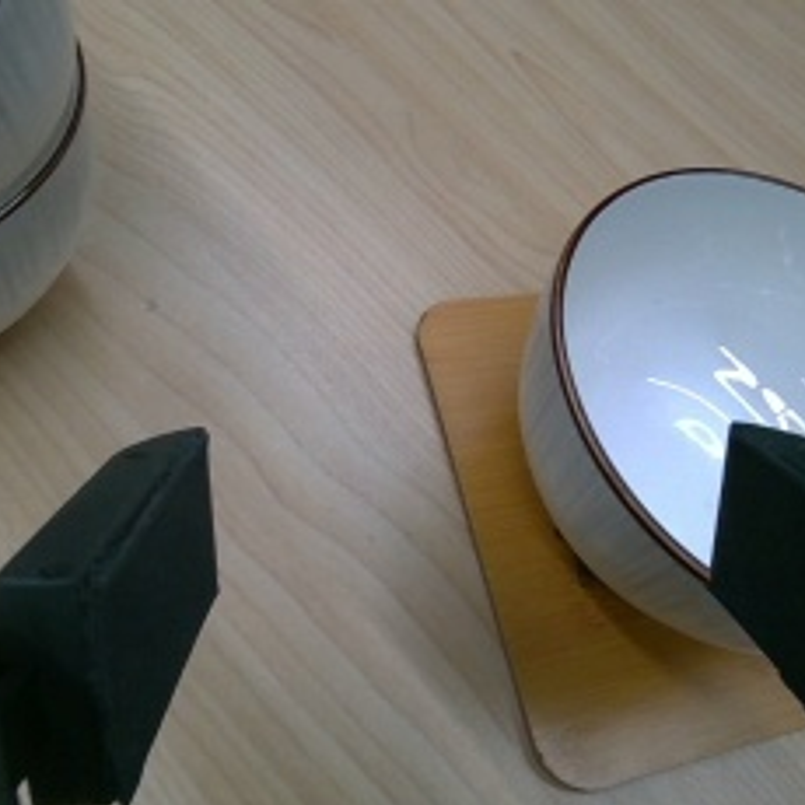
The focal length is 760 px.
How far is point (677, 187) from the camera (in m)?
0.19
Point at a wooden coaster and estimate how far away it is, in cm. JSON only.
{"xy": [638, 701], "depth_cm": 18.7}
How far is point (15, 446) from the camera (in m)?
0.19
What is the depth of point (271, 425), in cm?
20.5
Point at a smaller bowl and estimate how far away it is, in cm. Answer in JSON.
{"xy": [736, 306], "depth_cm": 20.8}
